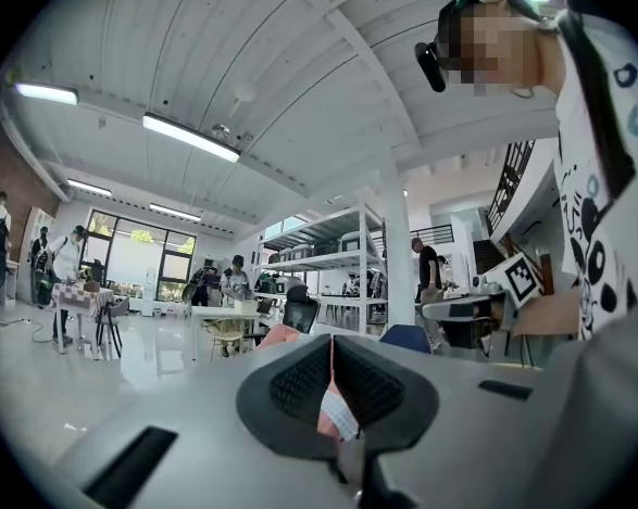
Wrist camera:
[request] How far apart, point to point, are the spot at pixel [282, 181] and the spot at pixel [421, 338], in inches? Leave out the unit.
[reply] 108.0
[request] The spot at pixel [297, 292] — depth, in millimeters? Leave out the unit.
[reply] 1611
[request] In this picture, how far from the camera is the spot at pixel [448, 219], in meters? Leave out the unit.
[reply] 6.220
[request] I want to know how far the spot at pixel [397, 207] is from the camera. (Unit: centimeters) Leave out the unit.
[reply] 165.6
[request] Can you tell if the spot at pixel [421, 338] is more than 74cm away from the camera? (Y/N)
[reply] Y
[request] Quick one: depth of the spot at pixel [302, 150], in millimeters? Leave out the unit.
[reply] 2073
